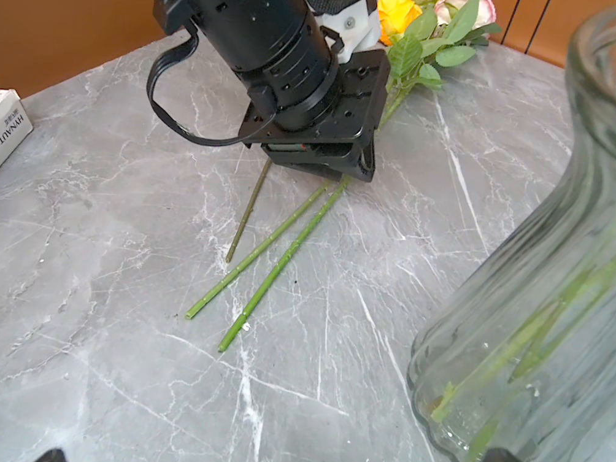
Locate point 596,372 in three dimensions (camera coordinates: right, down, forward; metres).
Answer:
(0.110, 0.051, 0.169)

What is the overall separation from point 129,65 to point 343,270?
15.44 inches

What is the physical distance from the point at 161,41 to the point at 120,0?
0.078m

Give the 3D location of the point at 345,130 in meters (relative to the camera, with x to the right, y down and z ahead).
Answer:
(0.022, -0.060, 0.266)

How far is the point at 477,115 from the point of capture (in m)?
0.480

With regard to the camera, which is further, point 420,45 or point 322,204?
point 420,45

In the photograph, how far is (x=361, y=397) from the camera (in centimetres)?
27.7

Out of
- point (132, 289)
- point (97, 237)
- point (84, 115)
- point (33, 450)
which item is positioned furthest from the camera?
point (84, 115)

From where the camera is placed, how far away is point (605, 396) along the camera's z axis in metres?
0.177

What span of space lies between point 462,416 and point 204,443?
152mm

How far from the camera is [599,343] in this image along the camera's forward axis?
160 millimetres

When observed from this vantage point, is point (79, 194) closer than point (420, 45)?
Yes

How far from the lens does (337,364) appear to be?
0.290m

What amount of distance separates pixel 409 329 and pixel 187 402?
164 millimetres

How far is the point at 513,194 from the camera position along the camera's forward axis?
0.404 m

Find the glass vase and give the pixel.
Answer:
(591, 291)

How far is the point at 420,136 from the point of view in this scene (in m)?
0.452

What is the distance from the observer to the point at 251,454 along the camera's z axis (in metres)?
0.250
